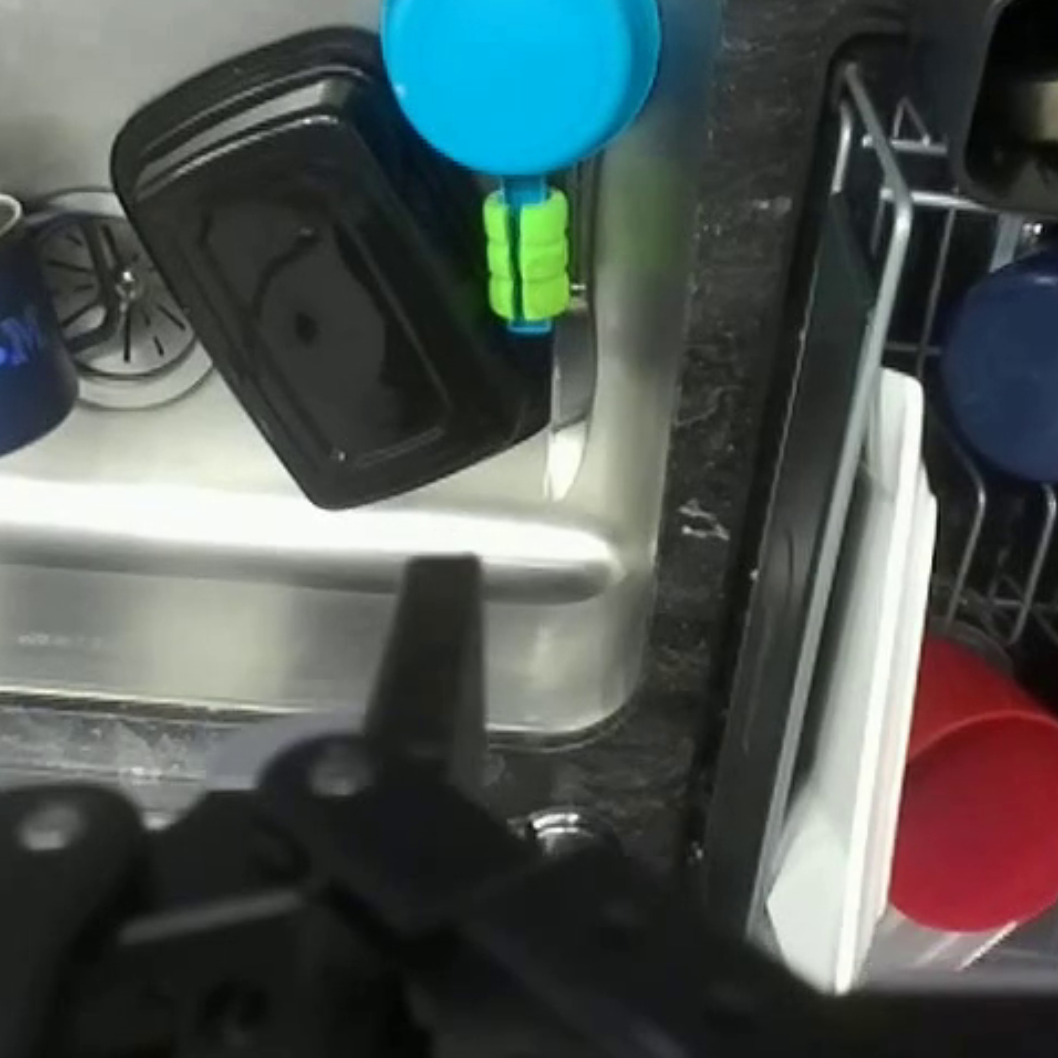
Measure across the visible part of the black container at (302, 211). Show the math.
True size ≈ 21.0 cm
Edges: (220, 64), (460, 467)
Size in pixels = √((460 − 220)² + (467 − 64)²) = 469 px
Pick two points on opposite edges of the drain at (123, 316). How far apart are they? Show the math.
True size ≈ 11.2 cm
Edges: (82, 188), (153, 407)
Size in pixels = √((153 − 82)² + (407 − 188)²) = 230 px
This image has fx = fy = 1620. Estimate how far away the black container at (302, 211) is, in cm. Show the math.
Distance = focal length × true size ÷ size in pixels = 1620 × 21.0 ÷ 469 = 72.5 cm
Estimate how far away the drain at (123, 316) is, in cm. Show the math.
Distance = focal length × true size ÷ size in pixels = 1620 × 11.2 ÷ 230 = 78.9 cm
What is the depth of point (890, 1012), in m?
0.084
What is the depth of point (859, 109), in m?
0.479
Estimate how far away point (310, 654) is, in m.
0.779
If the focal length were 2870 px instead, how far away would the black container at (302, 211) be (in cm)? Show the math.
Distance = focal length × true size ÷ size in pixels = 2870 × 21.0 ÷ 469 = 128.5 cm
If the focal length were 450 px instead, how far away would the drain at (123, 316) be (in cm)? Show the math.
Distance = focal length × true size ÷ size in pixels = 450 × 11.2 ÷ 230 = 21.9 cm
